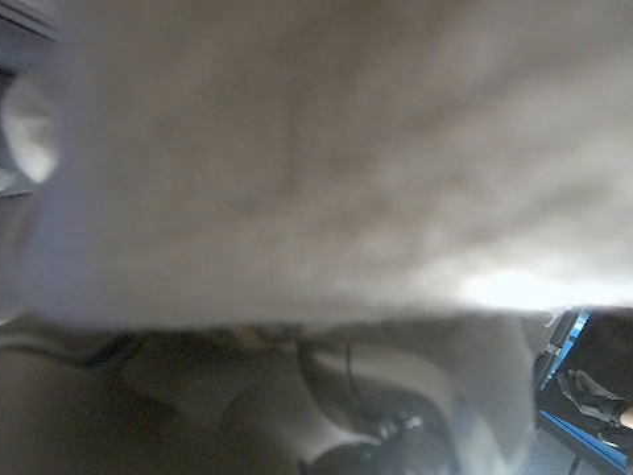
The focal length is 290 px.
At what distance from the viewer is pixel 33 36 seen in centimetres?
30.9

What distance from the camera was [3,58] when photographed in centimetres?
30.8

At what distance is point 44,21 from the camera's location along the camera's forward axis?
30.8 cm

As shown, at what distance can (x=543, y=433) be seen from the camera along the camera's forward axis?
1922mm

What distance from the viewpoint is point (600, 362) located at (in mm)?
1863

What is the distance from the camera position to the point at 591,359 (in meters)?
1.896

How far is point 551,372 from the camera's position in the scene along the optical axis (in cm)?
202.7
